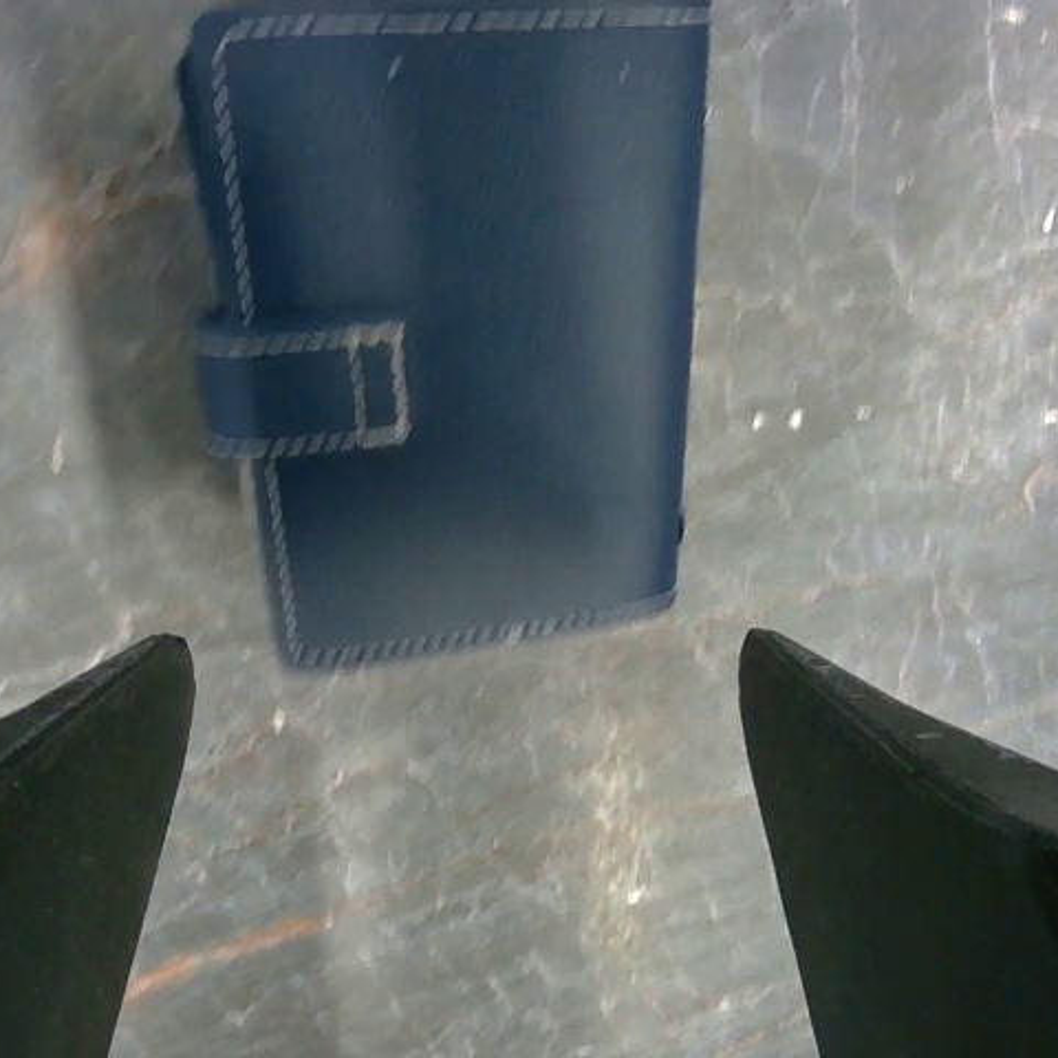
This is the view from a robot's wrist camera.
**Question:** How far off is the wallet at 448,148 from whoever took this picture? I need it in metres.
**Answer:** 0.131

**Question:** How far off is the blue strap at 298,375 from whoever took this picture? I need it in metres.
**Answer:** 0.141

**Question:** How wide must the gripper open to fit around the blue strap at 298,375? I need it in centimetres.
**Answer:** 2.1

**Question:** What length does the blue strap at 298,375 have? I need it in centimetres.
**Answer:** 3.1

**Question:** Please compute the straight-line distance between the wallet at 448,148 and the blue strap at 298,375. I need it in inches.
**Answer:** 1.5

